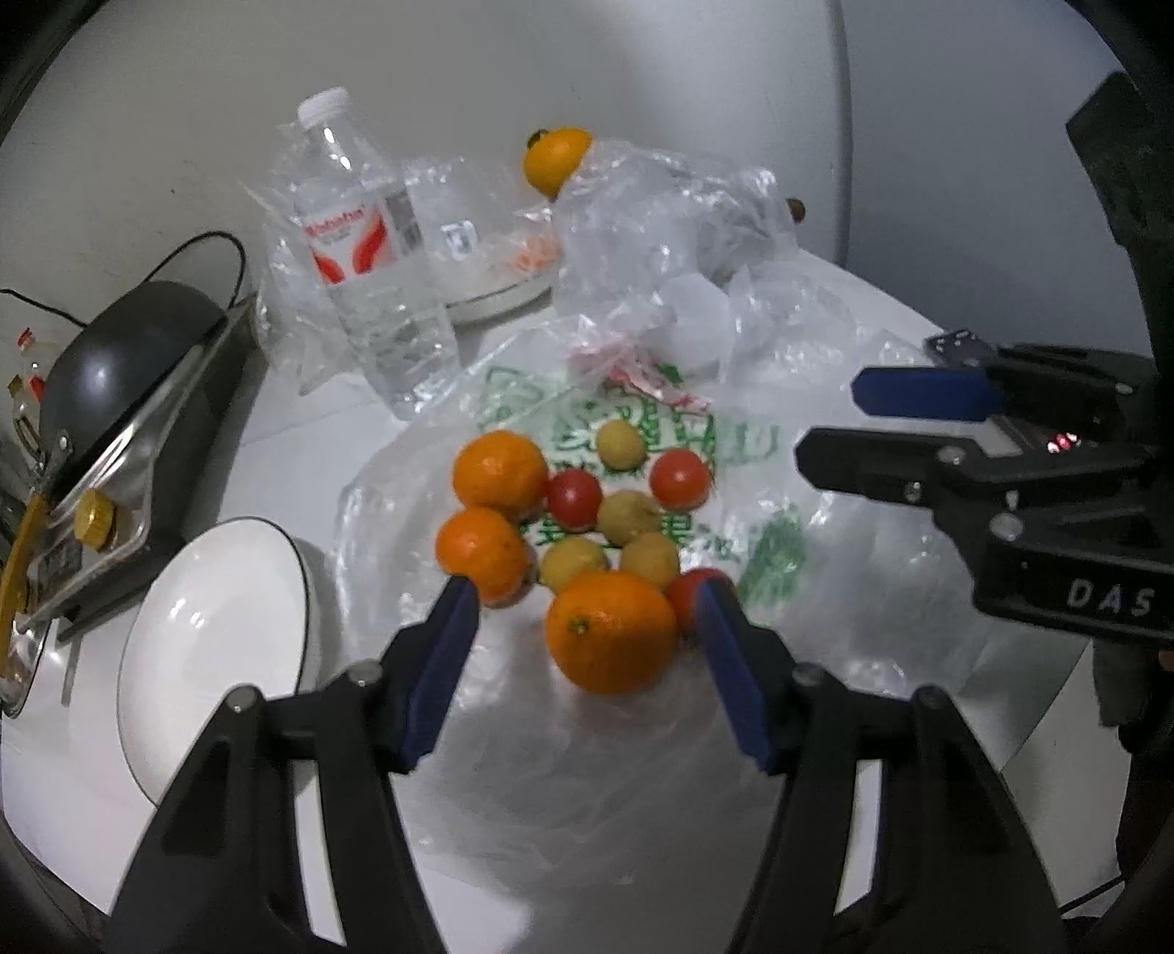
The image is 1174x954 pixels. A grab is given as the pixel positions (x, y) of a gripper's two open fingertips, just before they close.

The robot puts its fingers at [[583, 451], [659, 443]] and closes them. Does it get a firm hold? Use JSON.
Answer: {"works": true}

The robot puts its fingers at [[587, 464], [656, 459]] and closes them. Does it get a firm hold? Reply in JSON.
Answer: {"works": true}

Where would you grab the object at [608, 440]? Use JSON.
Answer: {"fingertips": [[579, 461], [663, 449]]}

